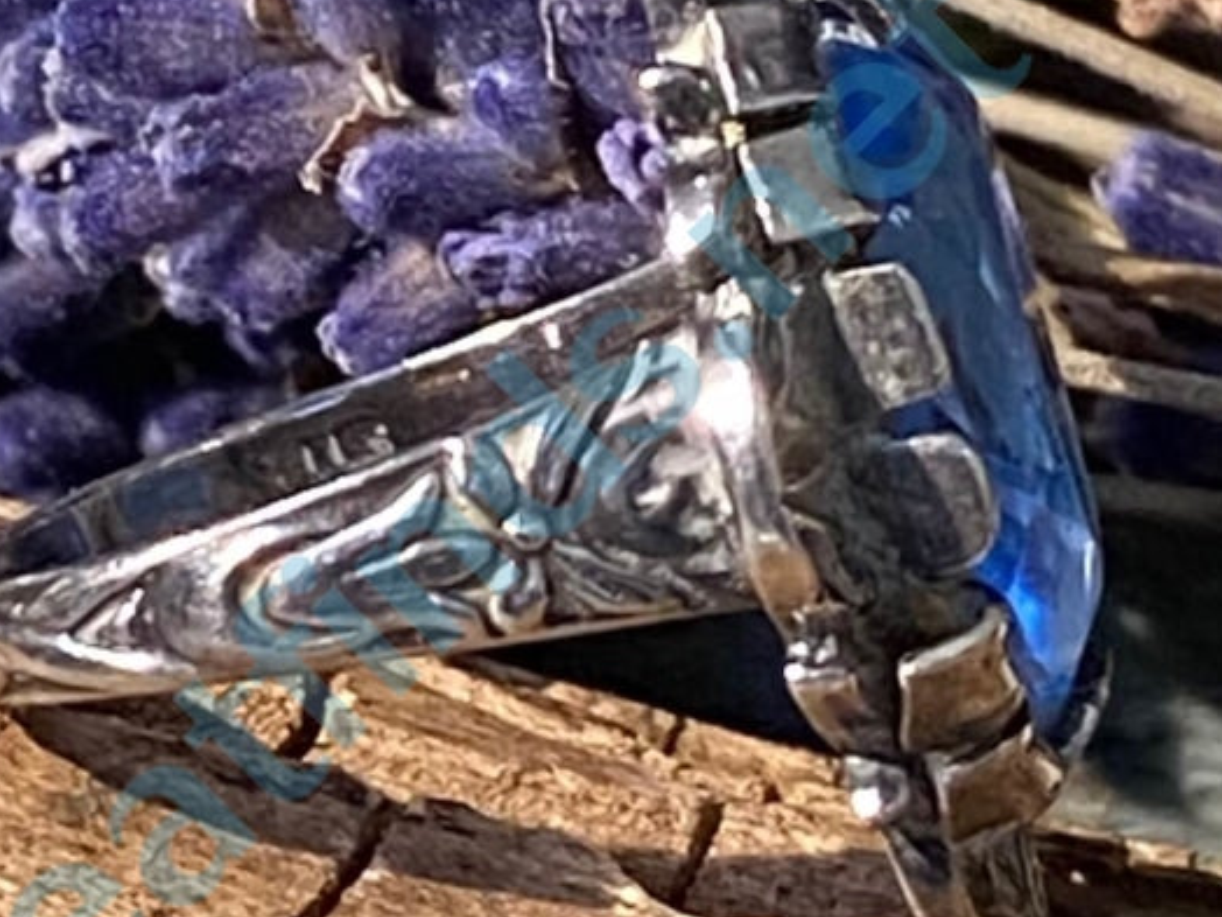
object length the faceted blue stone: 1.5 centimeters.
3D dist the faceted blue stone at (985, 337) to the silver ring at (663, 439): 0.8 centimeters.
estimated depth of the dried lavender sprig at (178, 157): 11.0 centimeters.
